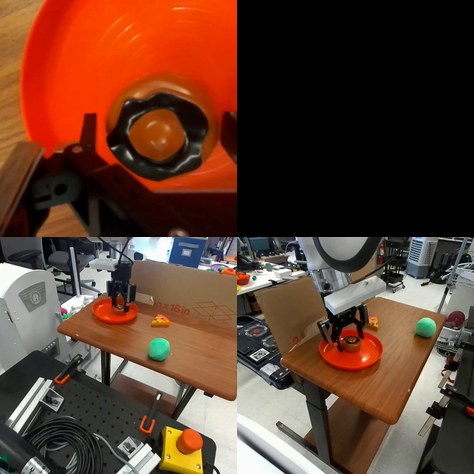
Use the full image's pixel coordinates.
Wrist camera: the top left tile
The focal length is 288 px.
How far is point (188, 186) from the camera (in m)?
0.19
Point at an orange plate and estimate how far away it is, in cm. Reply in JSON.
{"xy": [72, 72], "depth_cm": 18.6}
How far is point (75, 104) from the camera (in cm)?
19.0
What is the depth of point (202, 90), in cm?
15.4
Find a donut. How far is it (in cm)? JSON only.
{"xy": [160, 135], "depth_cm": 15.1}
